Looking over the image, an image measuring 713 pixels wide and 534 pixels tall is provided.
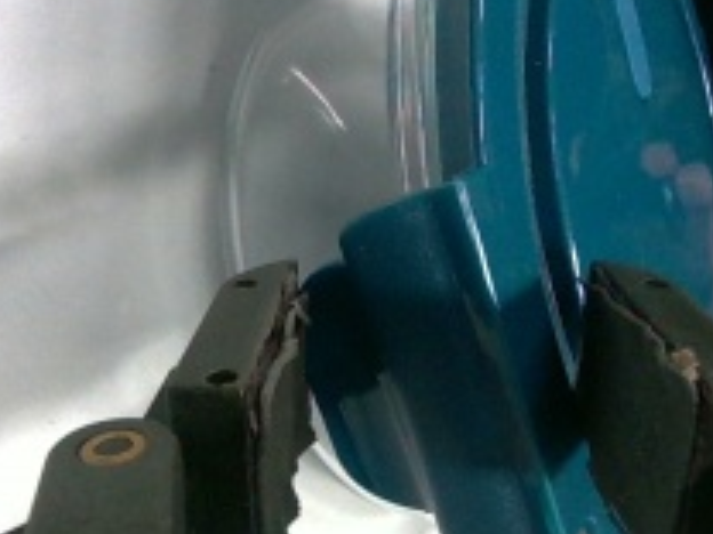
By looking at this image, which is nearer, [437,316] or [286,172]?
[437,316]

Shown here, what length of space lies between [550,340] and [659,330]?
0.058ft

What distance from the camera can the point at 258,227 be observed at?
0.15 metres

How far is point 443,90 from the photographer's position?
0.296 feet

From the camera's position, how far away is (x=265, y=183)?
15.7 centimetres

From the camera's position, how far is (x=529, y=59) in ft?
0.32

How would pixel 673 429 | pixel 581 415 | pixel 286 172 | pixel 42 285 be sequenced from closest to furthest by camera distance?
pixel 673 429 → pixel 581 415 → pixel 42 285 → pixel 286 172

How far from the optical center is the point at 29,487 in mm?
111

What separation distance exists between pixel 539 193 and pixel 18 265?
79mm

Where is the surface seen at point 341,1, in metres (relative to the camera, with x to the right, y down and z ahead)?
(-0.004, -0.066, 0.189)

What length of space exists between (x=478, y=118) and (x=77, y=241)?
2.86 inches

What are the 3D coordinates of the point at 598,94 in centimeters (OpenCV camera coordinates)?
(3.9, -2.8, 11.9)

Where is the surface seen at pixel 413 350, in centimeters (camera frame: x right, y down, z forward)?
(0.7, 1.0, 9.1)

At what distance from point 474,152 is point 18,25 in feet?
0.27

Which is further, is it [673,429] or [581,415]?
[581,415]

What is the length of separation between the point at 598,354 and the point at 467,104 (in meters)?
0.03

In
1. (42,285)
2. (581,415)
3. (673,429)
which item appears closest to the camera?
(673,429)

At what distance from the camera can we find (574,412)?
0.10 metres

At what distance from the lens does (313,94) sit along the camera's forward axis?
0.17m

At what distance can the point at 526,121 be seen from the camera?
0.316 ft

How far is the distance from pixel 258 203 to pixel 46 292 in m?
0.05

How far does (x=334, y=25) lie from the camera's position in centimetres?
18.3

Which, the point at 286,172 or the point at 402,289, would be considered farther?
the point at 286,172
